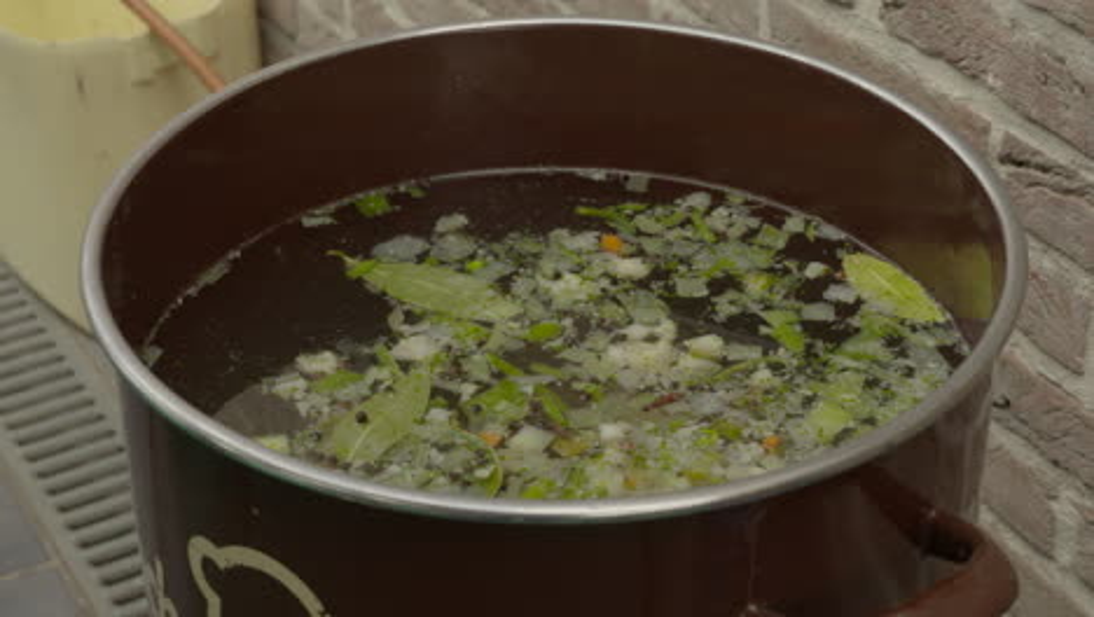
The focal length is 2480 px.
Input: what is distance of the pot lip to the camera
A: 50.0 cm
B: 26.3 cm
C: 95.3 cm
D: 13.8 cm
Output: C
